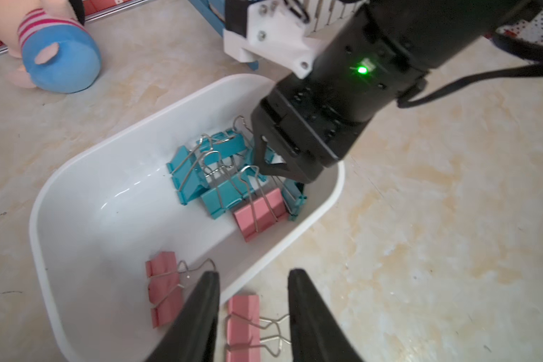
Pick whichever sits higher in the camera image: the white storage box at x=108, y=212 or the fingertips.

The white storage box at x=108, y=212

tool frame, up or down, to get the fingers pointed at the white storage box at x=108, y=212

Down

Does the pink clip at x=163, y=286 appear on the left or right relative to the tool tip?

Left

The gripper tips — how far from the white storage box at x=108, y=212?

Approximately 21.1 cm

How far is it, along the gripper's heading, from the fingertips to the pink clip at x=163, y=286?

Approximately 7.3 cm

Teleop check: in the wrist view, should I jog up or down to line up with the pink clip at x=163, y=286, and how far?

Down 10.6 cm

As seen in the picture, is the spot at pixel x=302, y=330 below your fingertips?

Yes

